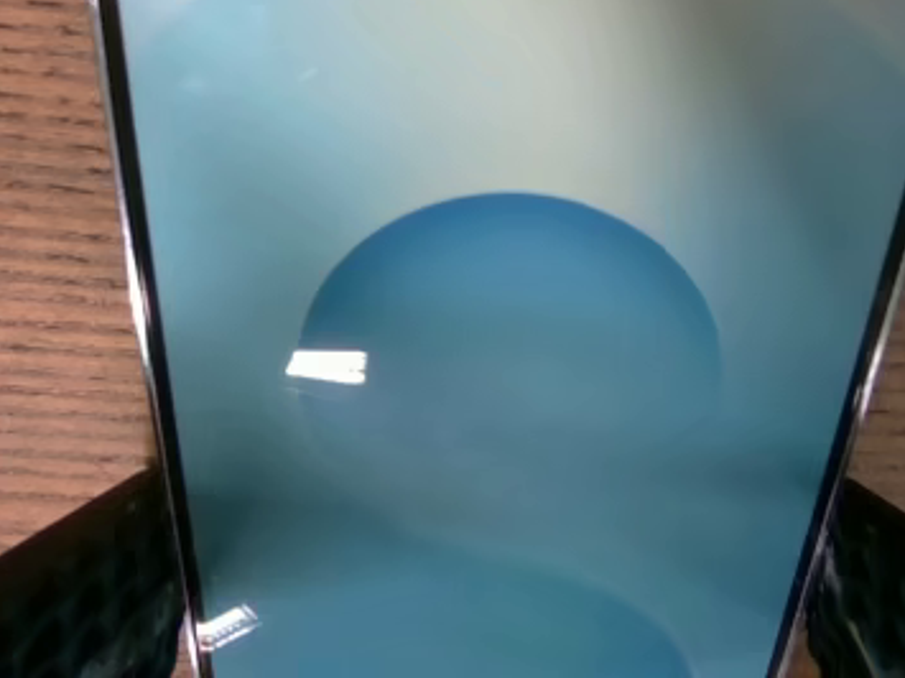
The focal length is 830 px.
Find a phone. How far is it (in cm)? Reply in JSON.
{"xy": [528, 108], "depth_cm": 6.8}
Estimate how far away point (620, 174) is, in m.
0.070
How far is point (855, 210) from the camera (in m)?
0.072
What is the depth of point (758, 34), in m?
0.066
